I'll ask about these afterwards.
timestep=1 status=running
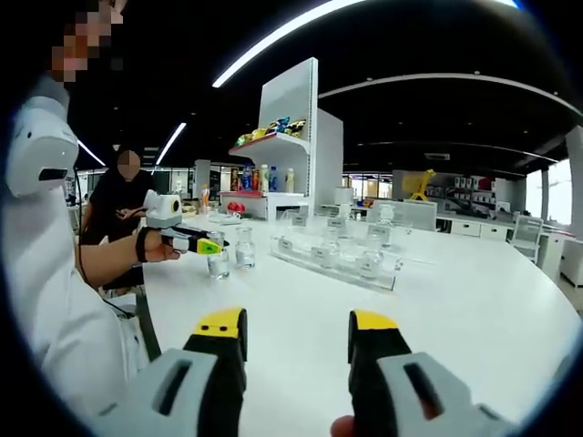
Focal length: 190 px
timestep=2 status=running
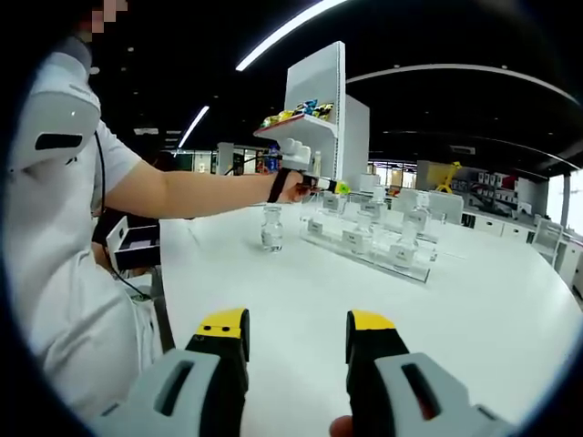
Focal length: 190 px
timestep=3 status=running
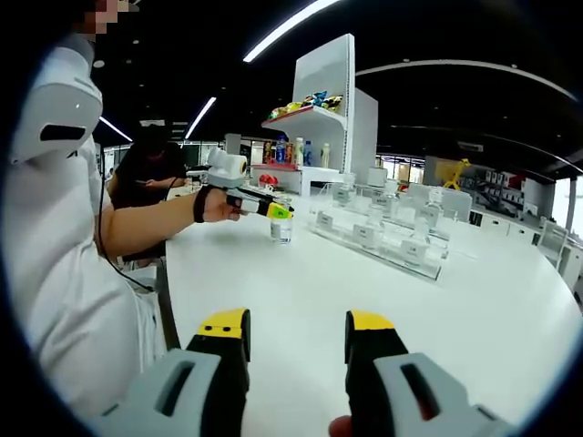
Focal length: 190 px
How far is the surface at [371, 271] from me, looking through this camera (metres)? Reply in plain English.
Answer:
That's 0.302 metres.
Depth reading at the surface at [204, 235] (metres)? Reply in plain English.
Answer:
Maybe 0.404 metres.
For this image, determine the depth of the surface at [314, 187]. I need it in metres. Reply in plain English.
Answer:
1.316 metres, roughly.
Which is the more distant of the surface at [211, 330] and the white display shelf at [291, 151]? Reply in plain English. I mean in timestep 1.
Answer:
The white display shelf at [291, 151], it's more distant.
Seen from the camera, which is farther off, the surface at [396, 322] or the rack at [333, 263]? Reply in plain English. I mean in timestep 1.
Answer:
The rack at [333, 263] is further.
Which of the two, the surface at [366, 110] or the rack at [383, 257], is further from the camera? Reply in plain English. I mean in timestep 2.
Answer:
I think the surface at [366, 110].
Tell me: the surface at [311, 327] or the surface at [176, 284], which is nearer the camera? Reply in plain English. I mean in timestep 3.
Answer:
The surface at [311, 327] is closer to the camera.
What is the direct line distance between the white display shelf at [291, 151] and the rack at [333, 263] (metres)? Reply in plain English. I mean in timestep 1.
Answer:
I'd say 1.121 metres.
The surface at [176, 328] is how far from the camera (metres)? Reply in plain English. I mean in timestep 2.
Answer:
About 0.155 metres from the camera.
